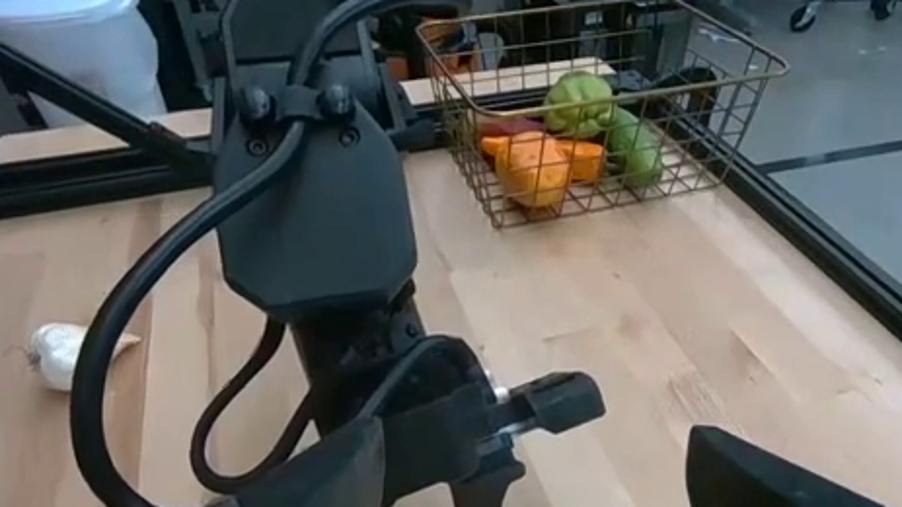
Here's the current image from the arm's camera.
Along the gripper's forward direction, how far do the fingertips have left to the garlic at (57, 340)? 0.291 metres.
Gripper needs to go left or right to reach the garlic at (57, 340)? Left.
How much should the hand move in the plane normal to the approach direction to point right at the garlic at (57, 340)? Left 0.294 metres, down 0.092 metres.
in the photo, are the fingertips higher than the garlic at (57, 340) No.
